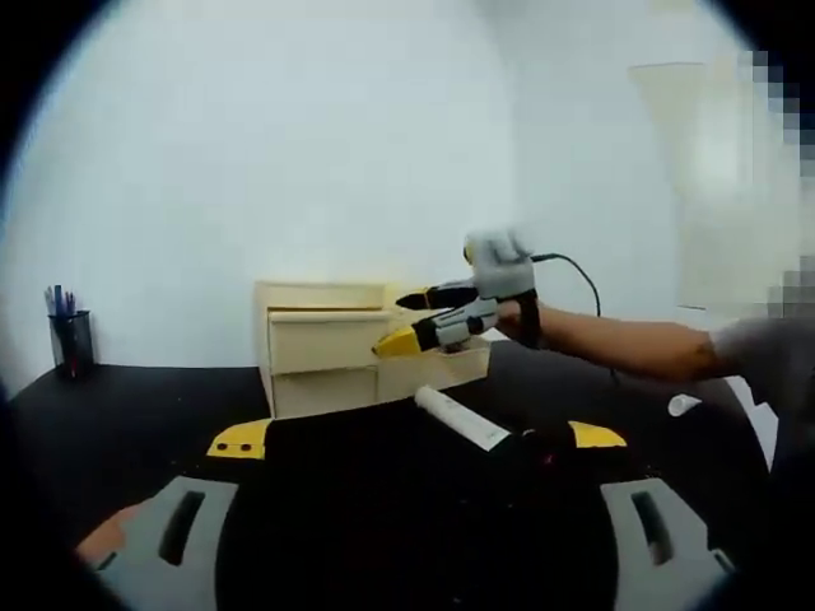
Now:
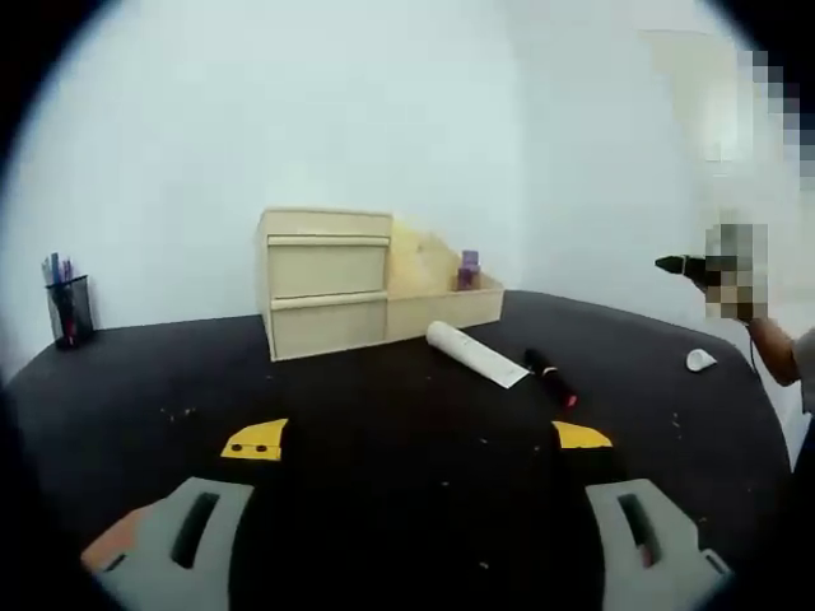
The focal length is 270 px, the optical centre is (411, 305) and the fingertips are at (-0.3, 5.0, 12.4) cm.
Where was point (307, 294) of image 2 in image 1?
[305, 366]
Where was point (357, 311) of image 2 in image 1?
[350, 376]
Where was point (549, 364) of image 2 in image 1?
[528, 426]
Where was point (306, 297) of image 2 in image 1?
[304, 367]
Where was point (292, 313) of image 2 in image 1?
[290, 377]
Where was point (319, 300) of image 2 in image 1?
[315, 368]
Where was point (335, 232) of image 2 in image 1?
[330, 306]
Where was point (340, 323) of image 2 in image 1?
[334, 387]
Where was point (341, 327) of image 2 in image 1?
[336, 390]
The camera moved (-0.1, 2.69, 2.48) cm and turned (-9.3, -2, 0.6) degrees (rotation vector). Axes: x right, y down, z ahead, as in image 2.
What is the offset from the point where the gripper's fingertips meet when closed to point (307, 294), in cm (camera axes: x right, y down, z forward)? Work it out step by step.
In image 1: (305, 366)
Lens distortion: too large to triangulate
Depth ≈ 24.8 cm
Right of the camera ≈ -10.1 cm
Down from the camera ≈ -1.1 cm
From the fingertips = (right, down, depth) - fingertips = (-10.1, -1.1, 24.8) - (-0.3, 5.0, 12.4) = (-9.8, -6.1, 12.4) cm
Between the fingers? no
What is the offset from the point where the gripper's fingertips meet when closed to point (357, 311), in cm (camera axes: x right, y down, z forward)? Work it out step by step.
In image 1: (350, 376)
Lens distortion: too large to triangulate
Depth ≈ 28.2 cm
Right of the camera ≈ -5.8 cm
Down from the camera ≈ 0.6 cm
From the fingertips = (right, down, depth) - fingertips = (-5.8, 0.6, 28.2) - (-0.3, 5.0, 12.4) = (-5.5, -4.4, 15.8) cm
Between the fingers? no
